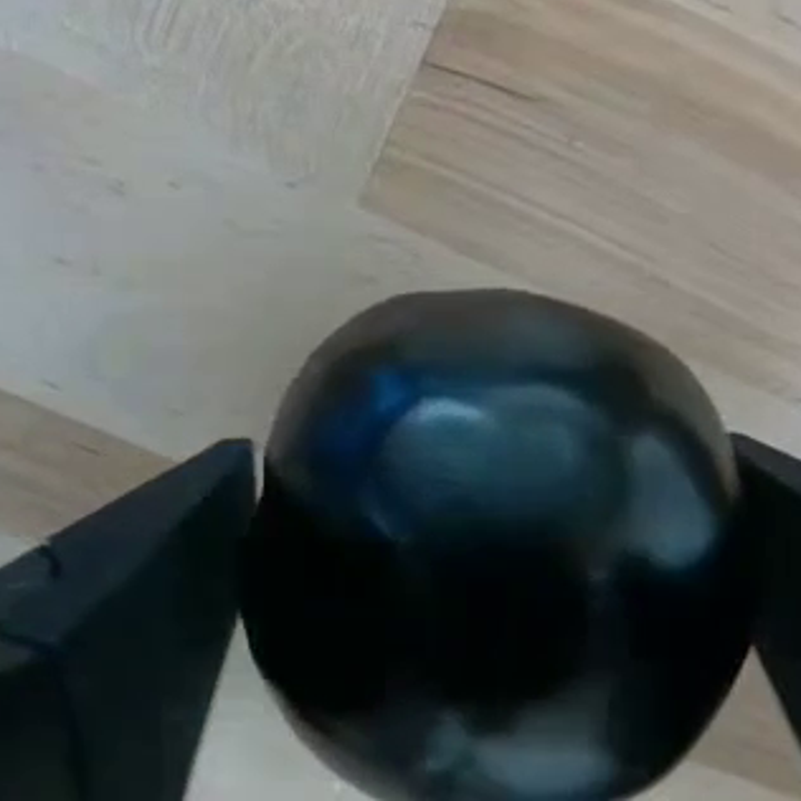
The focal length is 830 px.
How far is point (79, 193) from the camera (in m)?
0.114
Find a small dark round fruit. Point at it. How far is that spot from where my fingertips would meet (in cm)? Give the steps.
Where the fingertips would meet: at (501, 482), depth ≈ 10.9 cm
Small dark round fruit: at (495, 602), depth ≈ 7.8 cm
Ahead = object depth − fingertip depth = 7.8 − 10.9 = -3.1 cm
Right of the fingertips ≈ -0.3 cm
Down from the fingertips ≈ 0.6 cm
Distance = √(ahead² + right² + down²) = √((-3.1)² + (-0.3)² + 0.6²) = 3.2 cm
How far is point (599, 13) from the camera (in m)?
0.114
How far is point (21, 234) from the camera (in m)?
0.114
